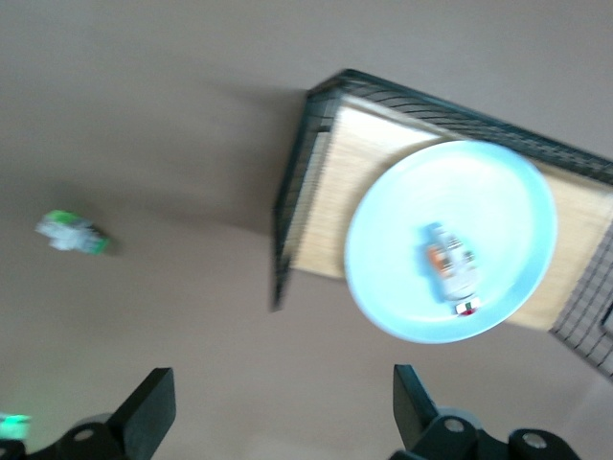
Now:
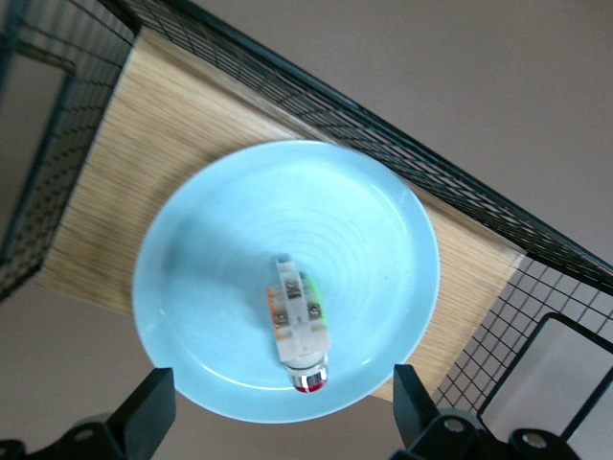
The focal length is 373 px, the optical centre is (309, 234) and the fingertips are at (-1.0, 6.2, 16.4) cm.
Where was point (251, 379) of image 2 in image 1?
[418, 313]
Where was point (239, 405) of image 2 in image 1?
[412, 332]
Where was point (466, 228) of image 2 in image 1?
[572, 182]
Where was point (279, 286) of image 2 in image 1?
[439, 243]
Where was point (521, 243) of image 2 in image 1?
out of view
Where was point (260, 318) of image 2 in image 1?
[422, 269]
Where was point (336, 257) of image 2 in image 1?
[474, 218]
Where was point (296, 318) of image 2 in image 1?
[456, 262]
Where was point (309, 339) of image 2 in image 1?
[466, 276]
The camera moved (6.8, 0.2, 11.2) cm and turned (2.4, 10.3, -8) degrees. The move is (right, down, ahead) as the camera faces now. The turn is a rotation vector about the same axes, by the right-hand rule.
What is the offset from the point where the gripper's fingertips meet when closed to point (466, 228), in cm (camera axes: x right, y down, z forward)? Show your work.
Match in image 1: (572, 182)
Lens distortion: small, but the point shifts too little to triangulate reliably
Depth by eye ≈ 26.1 cm
Right of the camera = (x − centre x) × depth ÷ focal length = (466 − 309) × 26.1 ÷ 373 = 11.0 cm
Down from the camera = (y − centre y) × depth ÷ focal length = (228 − 234) × 26.1 ÷ 373 = -0.4 cm
Offset = (right, down, depth) − fingertips = (11.0, -0.4, 26.1) − (-1.0, 6.2, 16.4) = (12.0, -6.6, 9.7) cm
Between the fingers? no
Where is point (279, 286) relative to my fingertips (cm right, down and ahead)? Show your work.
Match in image 1: (439, 243)
Lens distortion: small
Without the rotation = (439, 243) rotated by (-2.4, -10.3, 8) degrees = (365, 271)
Disparity in x = 365 − 279 = 86 px
Pixels from centre = 365 − 309 = 56 px
Depth = (focal length × move right − pixels from centre × move ahead) ÷ disparity = (373 × 6.8 − 56 × 11.2) ÷ 86 = (2536.4 − 627.2) ÷ 86 = 1909.2 ÷ 86 = 22.2 cm
Right of the camera = (x − centre x) × depth ÷ focal length = (279 − 309) × 22.2 ÷ 373 = -1.8 cm
Down from the camera = (y − centre y) × depth ÷ focal length = (286 − 234) × 22.2 ÷ 373 = 3.1 cm
Offset = (right, down, depth) − fingertips = (-1.8, 3.1, 22.2) − (-1.0, 6.2, 16.4) = (-0.8, -3.1, 5.8) cm
Between the fingers? no
